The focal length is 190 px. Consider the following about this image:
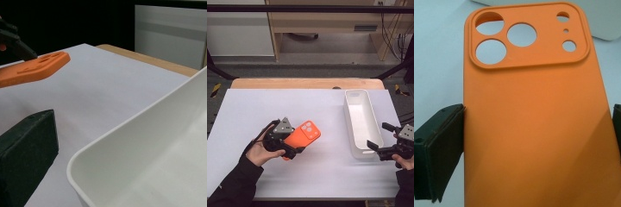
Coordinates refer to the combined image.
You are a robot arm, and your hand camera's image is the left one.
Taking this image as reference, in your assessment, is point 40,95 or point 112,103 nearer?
point 112,103

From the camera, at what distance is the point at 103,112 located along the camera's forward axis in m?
0.351

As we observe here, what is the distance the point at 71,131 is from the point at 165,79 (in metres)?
0.253

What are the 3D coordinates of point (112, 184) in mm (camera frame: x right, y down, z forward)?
(10, 82, 191)

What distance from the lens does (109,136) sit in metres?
0.161

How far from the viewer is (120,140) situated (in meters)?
0.173

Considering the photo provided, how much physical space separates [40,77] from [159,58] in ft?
5.325

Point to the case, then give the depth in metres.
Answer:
(16,73), 0.249 metres

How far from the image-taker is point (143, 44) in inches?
69.55

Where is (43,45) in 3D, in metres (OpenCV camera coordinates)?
(-0.374, -0.371, 1.255)

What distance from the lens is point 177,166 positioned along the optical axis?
0.227 metres

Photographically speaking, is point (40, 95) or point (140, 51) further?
point (140, 51)

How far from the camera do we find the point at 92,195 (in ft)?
0.554

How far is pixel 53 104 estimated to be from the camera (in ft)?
1.298

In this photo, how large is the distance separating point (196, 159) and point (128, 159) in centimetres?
10.5

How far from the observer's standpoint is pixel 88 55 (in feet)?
2.094

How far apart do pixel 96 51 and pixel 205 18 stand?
104.2cm
